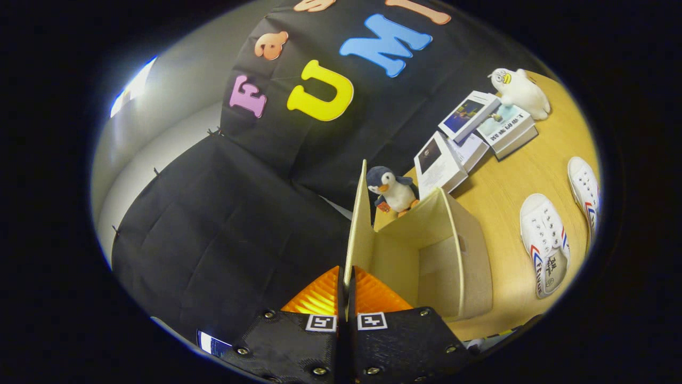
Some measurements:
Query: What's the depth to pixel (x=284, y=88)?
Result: about 69.7 cm
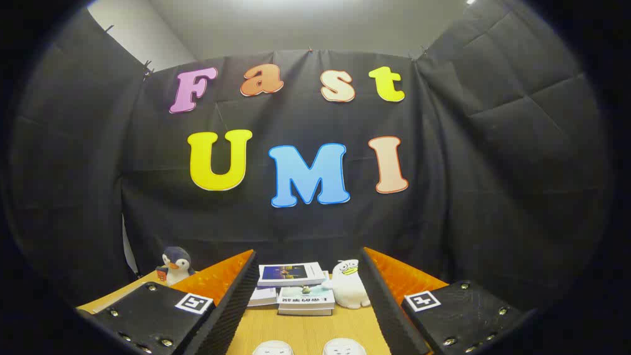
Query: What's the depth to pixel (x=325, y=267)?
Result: about 90.4 cm
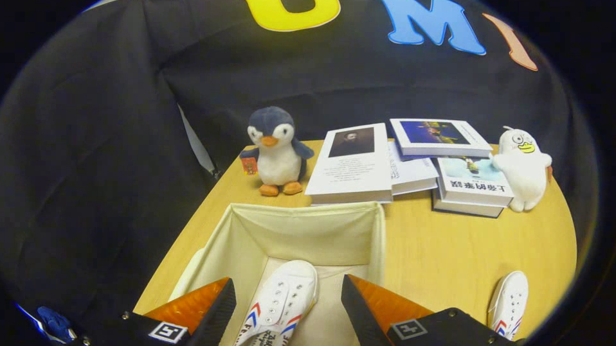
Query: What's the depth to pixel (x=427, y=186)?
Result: about 37.9 cm
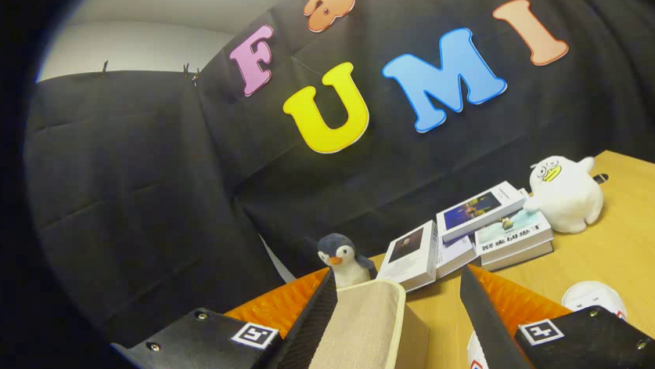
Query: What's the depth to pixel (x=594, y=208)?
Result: about 30.6 cm
